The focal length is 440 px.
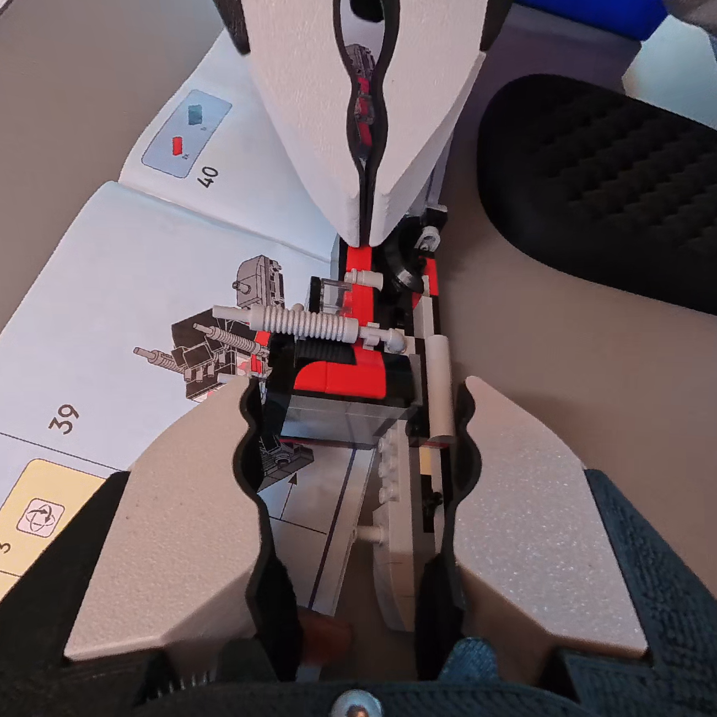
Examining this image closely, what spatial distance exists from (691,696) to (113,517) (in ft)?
0.295

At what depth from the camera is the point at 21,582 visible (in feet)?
0.212

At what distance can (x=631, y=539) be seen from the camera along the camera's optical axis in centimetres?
7.2

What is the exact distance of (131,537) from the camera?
0.238ft

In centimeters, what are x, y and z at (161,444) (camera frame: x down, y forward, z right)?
(2.0, 9.6, -4.3)

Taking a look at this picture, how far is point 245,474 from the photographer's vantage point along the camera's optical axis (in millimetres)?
91

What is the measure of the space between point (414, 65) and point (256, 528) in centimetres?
11.5

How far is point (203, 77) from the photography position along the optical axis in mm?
226

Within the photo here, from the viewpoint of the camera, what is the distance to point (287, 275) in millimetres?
184

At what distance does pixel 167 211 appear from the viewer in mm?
184

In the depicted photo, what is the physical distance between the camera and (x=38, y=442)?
5.24 inches

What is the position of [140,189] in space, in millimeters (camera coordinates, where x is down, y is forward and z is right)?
(-64, 186, -87)

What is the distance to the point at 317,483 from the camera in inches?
5.73

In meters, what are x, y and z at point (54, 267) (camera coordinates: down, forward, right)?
(-0.030, 0.161, -0.107)
